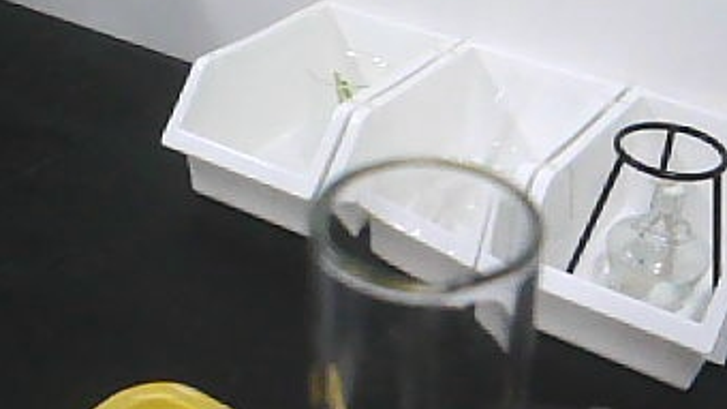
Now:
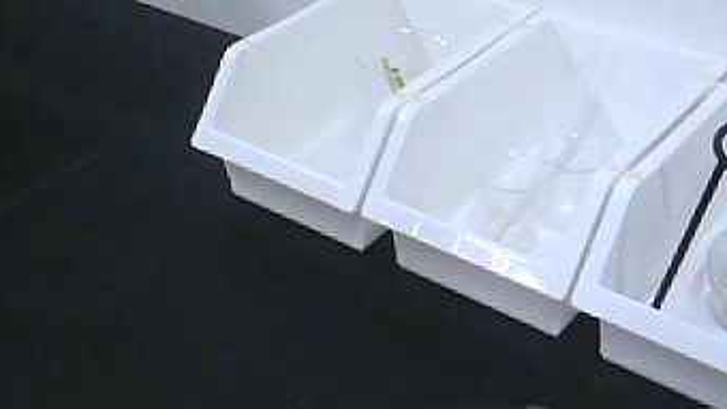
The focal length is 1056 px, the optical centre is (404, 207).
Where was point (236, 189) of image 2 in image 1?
[195, 185]
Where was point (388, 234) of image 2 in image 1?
[336, 223]
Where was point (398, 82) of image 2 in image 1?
[346, 93]
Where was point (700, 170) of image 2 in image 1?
[600, 169]
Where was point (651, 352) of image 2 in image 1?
[563, 313]
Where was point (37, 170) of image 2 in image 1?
[8, 167]
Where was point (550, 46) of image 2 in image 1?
[473, 70]
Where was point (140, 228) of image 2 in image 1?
[109, 217]
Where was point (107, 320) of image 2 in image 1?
[88, 290]
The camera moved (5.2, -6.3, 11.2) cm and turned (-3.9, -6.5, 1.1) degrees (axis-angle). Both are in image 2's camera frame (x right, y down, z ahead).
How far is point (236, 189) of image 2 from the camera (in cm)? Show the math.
Match in image 1: (195, 185)
Lens distortion: small
Corrected for the turn = (195, 185) rotated by (3.9, 6.5, -1.1) degrees = (316, 117)
Shift in x = 316 - 236 = 80 px
Pixels from centre = 316 - 404 = -88 px
Depth = (focal length × move right - pixels from centre × move ahead) / shift = (1056 × 5.2 - (-88) × 11.2) / 80 = (5491.2 - (-985.6)) / 80 = 6476.8 / 80 = 81.0 cm
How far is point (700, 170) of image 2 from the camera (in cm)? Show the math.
Match in image 1: (600, 169)
Lens distortion: small
Corrected for the turn = (600, 169) rotated by (3.9, 6.5, -1.1) degrees = (727, 89)
Shift in y = 89 - 170 = -81 px
Pixels from centre = 89 - 207 = -118 px
Depth = (focal length × move down - pixels from centre × move ahead) / shift = (1056 × (-6.3) - (-118) × 11.2) / (-81) = (-6652.8 - (-1321.6)) / (-81) = -5331.2 / (-81) = 65.8 cm
